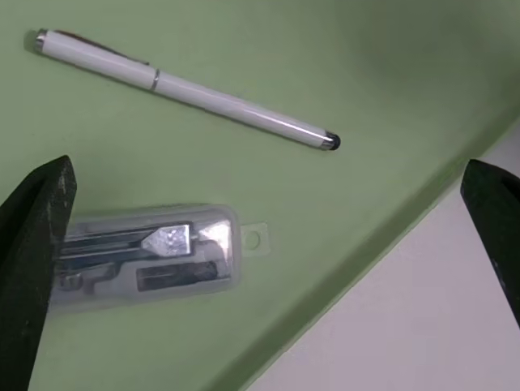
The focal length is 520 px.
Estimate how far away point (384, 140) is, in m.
0.263
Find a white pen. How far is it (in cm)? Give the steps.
Pixel: (182, 88)
Edges: (34, 36), (339, 146)
Apparent size = √((339 − 34)² + (146 − 36)²) = 324 px
Real size ≈ 13.8 cm
Depth = focal length × real size ÷ apparent size = 520 × 13.8 ÷ 324 = 22.1 cm
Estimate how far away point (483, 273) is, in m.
0.291
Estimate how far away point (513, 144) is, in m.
0.301
